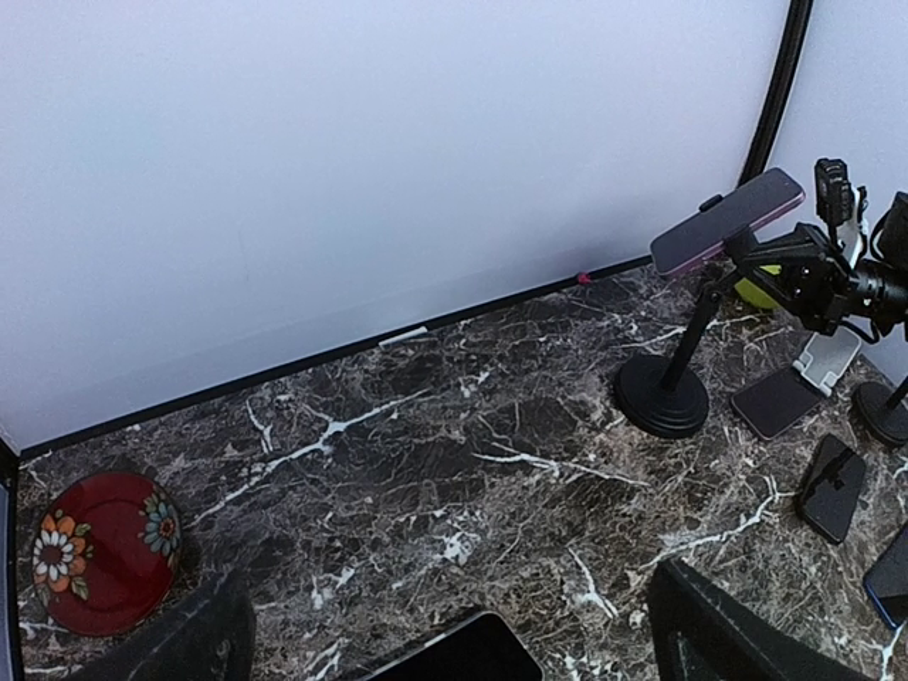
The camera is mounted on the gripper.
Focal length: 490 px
How much should the end effector move right or left, up or down, and forward or back to get to the phone located at (771,195)?
(A) 26.5 cm to the right, 6.6 cm up, 28.5 cm forward (B) 26.5 cm to the right, 6.6 cm down, 28.5 cm forward (C) 26.5 cm to the left, 6.6 cm down, 28.5 cm forward (D) 26.5 cm to the left, 6.6 cm up, 28.5 cm forward
A
Please report the left/right offset of the red floral ceramic dish located at (108,542) from the gripper.
(A) 29.3 cm to the left (B) 29.3 cm to the right
A
Does the stand located at (660,396) appear on the left or right relative to the tool tip?
(A) left (B) right
B
